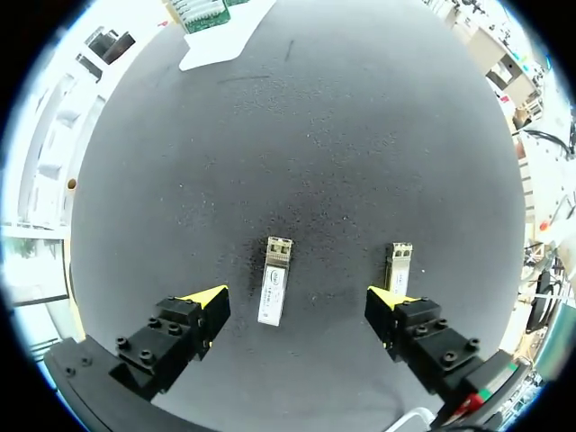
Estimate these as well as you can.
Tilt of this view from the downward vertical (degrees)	8
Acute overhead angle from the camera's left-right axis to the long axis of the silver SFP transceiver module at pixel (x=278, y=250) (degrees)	80
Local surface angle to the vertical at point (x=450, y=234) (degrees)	90
